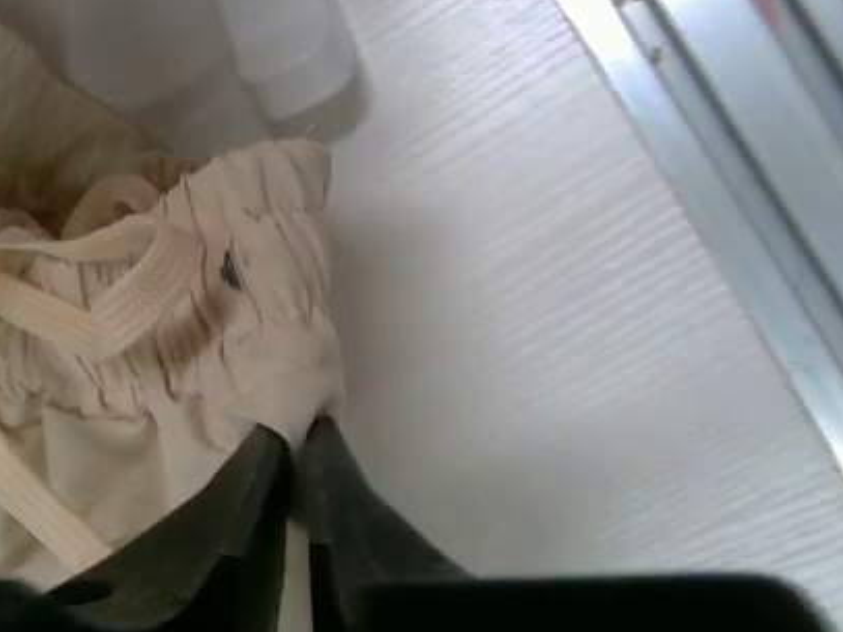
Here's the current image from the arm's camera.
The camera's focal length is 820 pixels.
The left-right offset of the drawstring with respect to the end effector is 39 mm to the left.
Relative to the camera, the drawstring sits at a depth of 160 mm.
